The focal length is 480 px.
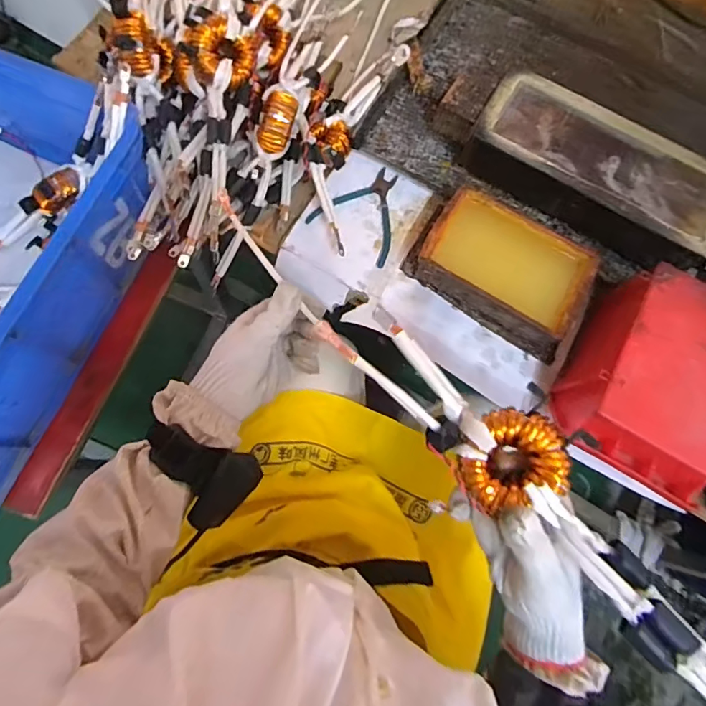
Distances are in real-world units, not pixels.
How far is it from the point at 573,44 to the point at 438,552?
83.1cm

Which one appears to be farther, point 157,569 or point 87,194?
point 87,194

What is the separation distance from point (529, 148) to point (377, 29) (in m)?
0.340

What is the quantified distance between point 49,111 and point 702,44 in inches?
42.41

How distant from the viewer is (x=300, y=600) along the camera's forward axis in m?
0.285

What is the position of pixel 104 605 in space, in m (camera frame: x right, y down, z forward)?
(-0.180, 0.181, 0.349)

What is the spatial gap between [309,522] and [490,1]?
2.829 feet

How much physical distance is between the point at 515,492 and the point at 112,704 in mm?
265

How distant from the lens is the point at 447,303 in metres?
0.657

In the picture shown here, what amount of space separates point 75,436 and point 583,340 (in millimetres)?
689

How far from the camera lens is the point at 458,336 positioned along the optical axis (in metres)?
0.645

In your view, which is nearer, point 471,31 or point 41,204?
point 41,204

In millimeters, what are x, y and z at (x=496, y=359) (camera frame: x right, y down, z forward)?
(186, 6, 638)

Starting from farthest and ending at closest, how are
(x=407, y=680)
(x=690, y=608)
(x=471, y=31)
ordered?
(x=690, y=608), (x=471, y=31), (x=407, y=680)

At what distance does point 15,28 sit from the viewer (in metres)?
1.339

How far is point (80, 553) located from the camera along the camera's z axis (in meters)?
0.365

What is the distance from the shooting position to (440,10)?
75.3 centimetres

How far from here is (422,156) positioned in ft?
2.298

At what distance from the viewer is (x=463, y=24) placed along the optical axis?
75.9 centimetres

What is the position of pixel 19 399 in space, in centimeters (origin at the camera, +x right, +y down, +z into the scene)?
(-41.2, 5.5, 57.0)

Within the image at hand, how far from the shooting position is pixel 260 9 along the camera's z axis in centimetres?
55.3

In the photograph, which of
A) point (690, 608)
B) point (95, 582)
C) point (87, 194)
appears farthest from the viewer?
point (690, 608)

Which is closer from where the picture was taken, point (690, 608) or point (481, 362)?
point (481, 362)
